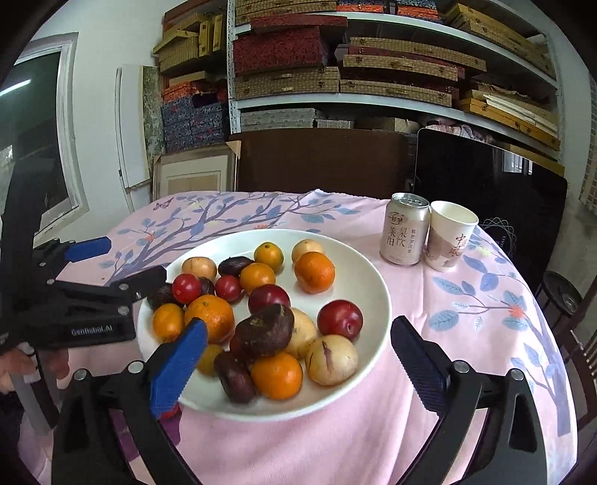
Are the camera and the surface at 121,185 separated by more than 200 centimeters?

No.

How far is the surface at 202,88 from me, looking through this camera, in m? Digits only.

1.155

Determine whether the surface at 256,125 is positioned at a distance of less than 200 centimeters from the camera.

Yes.

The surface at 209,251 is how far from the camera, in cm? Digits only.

29.5

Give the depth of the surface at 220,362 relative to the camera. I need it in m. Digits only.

0.138

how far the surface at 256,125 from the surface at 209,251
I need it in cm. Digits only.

103.0

